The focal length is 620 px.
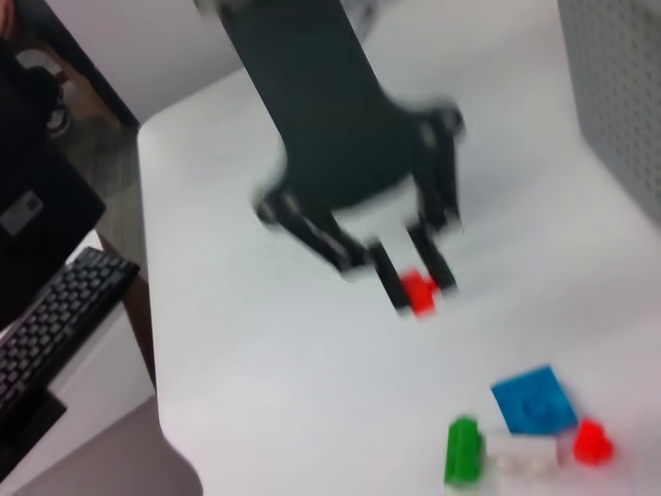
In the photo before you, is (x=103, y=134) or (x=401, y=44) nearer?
(x=401, y=44)

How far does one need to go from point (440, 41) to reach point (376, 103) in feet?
1.058

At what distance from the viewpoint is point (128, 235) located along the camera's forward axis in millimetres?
1863

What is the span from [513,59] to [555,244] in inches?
7.48

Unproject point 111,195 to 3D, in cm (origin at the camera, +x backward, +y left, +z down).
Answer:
(-204.8, 73.4, -18.1)

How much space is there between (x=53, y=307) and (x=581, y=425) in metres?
0.722

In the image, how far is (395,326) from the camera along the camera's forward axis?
0.379 meters

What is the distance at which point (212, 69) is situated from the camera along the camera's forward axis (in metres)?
0.697

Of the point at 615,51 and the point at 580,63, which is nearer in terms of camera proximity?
the point at 615,51

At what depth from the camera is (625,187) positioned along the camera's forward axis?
14.25 inches

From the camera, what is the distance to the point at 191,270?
0.486m

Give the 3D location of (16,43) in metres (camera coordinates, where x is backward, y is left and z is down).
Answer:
(-2.128, 1.081, -0.700)

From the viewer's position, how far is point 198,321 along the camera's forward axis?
44.8 centimetres

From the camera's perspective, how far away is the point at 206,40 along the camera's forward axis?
673 millimetres

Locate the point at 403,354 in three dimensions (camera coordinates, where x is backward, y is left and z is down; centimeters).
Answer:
(-36.4, -3.9, 6.0)

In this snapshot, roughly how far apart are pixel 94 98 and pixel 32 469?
6.094ft

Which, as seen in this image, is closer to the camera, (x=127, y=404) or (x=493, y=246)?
(x=493, y=246)

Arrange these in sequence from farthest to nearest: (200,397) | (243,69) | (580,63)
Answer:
1. (243,69)
2. (200,397)
3. (580,63)

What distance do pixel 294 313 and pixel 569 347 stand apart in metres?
0.174

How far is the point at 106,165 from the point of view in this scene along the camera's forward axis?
218.1 centimetres

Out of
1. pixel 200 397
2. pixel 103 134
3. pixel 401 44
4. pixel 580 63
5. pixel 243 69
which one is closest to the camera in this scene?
pixel 580 63

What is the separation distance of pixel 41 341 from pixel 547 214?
0.656 m

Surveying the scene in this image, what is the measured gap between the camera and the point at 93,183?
2.139 m
